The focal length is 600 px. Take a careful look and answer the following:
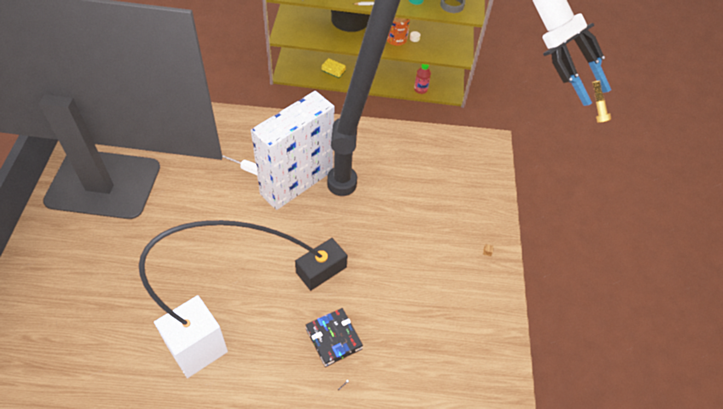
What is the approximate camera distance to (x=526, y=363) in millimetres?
1164

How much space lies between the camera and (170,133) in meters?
1.178

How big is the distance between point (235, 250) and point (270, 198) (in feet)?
0.457

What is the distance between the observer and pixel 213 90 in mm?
2602

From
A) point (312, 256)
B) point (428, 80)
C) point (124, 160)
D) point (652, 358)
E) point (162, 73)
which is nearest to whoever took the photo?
point (162, 73)

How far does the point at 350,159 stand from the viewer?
51.06 inches

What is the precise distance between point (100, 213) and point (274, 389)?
552mm

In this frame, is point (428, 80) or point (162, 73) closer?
point (162, 73)

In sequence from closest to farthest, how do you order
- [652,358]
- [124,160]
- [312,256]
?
[312,256] < [124,160] < [652,358]

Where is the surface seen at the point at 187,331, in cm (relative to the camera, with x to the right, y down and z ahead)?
(-30.2, 21.9, 104.0)

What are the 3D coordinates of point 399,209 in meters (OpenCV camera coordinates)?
(0.086, 0.011, 1.360)

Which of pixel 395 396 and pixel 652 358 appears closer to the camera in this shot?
pixel 395 396

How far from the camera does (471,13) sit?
2311 millimetres

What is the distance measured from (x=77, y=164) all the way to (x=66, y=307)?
295mm

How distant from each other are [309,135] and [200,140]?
8.60 inches

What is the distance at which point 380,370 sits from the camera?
1140mm

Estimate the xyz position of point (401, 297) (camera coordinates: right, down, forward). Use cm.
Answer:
(8.1, 19.1, 123.1)

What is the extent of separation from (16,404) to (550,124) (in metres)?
2.203

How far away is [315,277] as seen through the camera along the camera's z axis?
3.921ft

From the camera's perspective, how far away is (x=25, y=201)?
1.306 m

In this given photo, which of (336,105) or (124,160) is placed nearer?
(124,160)

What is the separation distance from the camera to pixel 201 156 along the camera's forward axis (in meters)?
1.225

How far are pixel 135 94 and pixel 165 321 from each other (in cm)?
41.6
